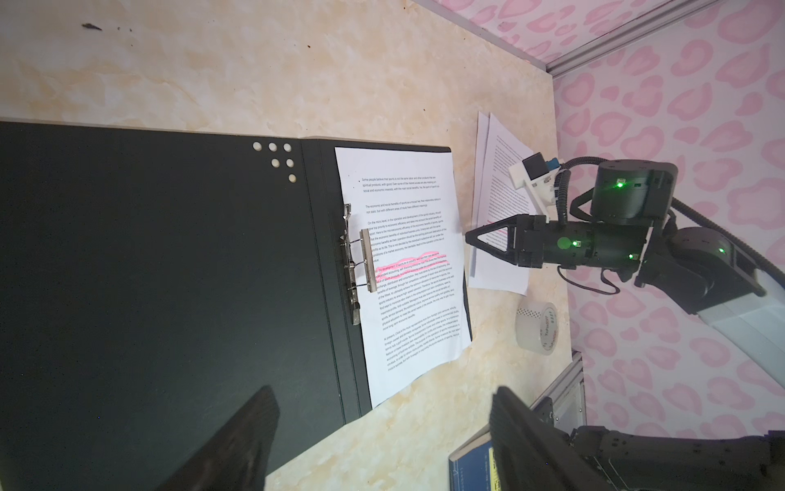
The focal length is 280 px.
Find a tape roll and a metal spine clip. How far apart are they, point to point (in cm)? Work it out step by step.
Tape roll: pixel (535, 314), depth: about 54.1 cm
Metal spine clip: pixel (364, 239), depth: about 31.0 cm
Difference across the image: about 34.9 cm
Depth difference = 54.1 - 31.0 = 23.1 cm
Total distance = sqrt(difference across the image^2 + depth difference^2) = sqrt(34.9^2 + 23.1^2) = 41.9 cm
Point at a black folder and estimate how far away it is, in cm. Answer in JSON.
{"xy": [176, 289], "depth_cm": 22.8}
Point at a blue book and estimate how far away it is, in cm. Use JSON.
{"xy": [472, 466], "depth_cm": 44.5}
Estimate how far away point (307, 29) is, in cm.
30.4
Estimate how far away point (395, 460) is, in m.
0.366
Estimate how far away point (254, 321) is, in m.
0.264
